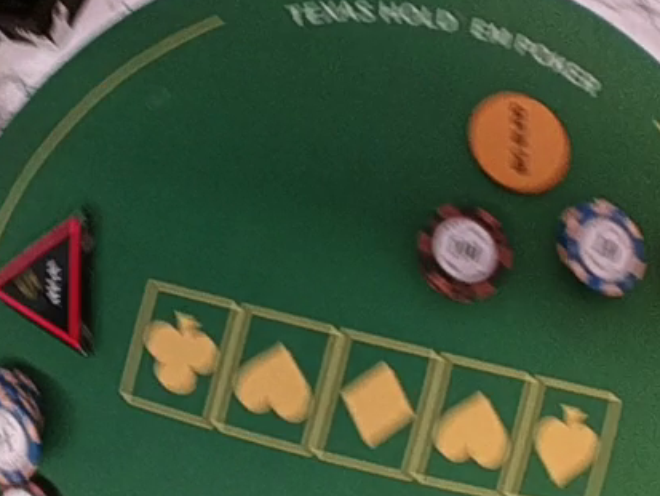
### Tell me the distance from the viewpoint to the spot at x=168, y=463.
8.9 in.

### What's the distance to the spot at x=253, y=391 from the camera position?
9.2 in.

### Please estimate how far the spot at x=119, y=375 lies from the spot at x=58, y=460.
2.1 in.

